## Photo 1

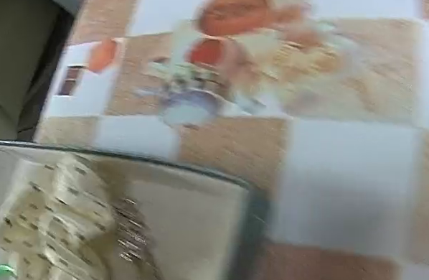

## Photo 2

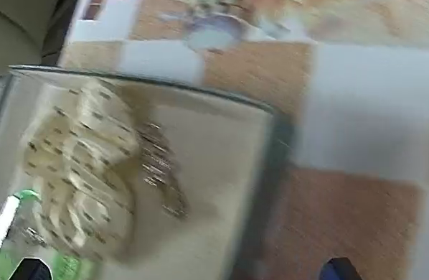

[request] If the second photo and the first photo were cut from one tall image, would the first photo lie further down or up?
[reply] Up
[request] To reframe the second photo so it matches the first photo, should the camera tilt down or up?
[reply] Up
